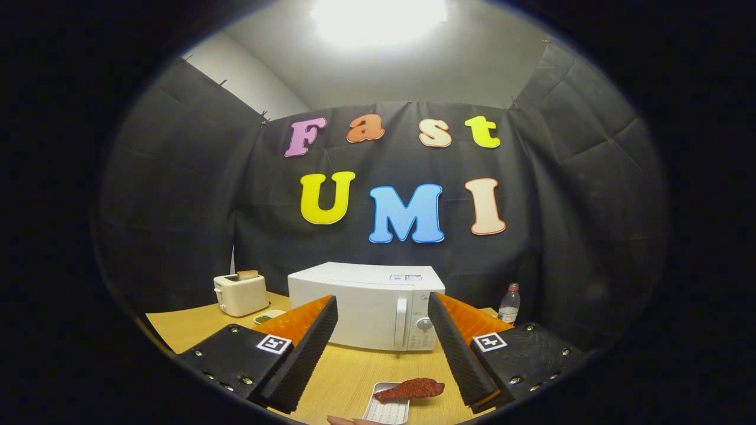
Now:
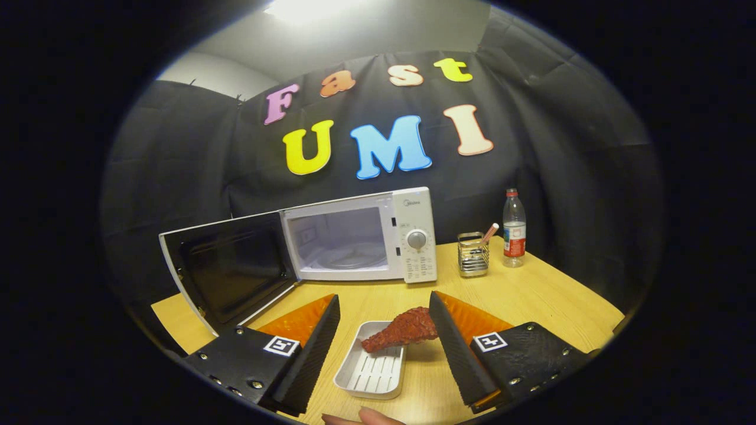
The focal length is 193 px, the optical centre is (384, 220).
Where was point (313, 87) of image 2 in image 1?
[340, 125]
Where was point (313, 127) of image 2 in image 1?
[333, 176]
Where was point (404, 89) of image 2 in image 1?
[432, 150]
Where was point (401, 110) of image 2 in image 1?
[424, 175]
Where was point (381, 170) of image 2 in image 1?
[394, 237]
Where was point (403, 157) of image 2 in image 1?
[417, 228]
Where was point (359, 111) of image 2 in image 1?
[383, 167]
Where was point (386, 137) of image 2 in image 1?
[405, 204]
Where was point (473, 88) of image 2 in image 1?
[499, 156]
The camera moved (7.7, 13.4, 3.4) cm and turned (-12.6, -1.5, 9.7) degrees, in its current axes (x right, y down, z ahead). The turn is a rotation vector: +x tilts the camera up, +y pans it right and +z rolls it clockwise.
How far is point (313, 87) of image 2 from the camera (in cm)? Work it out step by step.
In image 1: (340, 125)
Lens distortion: too large to triangulate
Estimated depth: about 87.1 cm
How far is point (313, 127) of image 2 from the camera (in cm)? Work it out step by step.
In image 1: (333, 176)
Lens distortion: too large to triangulate
Estimated depth: about 87.8 cm
